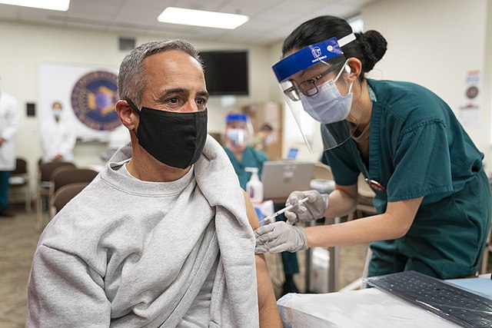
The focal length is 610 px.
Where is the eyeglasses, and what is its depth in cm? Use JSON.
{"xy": [307, 86], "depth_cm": 146.8}
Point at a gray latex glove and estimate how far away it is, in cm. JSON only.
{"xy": [280, 238], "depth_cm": 133.8}
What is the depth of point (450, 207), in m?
1.426
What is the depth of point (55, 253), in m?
1.142
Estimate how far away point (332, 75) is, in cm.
143.3
